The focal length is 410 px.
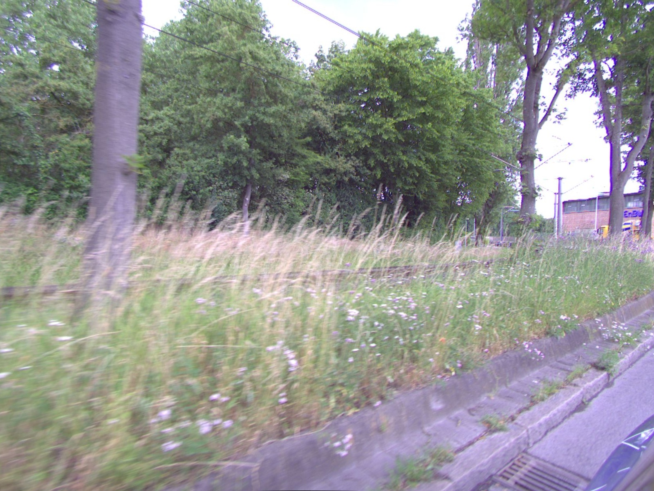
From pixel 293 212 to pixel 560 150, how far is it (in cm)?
1561

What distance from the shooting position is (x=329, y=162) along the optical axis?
76.0 feet

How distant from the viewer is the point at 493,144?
33.1 meters

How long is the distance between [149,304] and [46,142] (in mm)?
10775

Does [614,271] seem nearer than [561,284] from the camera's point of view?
No

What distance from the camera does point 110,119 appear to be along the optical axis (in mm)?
3091

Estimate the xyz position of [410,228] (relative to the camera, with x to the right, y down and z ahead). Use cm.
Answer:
(626, -120, 3094)

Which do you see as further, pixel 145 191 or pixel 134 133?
pixel 145 191

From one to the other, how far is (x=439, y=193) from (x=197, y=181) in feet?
65.9

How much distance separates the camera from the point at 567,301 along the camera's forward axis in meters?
5.25

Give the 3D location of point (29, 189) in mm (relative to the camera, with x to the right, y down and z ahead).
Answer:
(-10616, -1914, 13998)

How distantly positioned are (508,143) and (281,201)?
29157 millimetres

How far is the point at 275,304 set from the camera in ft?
31.1

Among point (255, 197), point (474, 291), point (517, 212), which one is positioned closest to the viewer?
point (474, 291)

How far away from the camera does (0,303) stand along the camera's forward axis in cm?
269

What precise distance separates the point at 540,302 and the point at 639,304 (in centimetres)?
396

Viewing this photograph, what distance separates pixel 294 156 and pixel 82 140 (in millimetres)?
9813

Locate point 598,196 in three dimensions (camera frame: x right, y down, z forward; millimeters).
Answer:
(52807, -9283, 81544)

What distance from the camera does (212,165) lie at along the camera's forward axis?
1796cm

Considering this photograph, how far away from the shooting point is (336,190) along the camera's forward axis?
2415 centimetres

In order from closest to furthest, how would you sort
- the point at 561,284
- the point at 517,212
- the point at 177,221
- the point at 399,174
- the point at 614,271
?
the point at 561,284 → the point at 614,271 → the point at 517,212 → the point at 177,221 → the point at 399,174

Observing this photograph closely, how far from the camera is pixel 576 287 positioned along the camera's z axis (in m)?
5.71

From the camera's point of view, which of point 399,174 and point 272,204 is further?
point 399,174
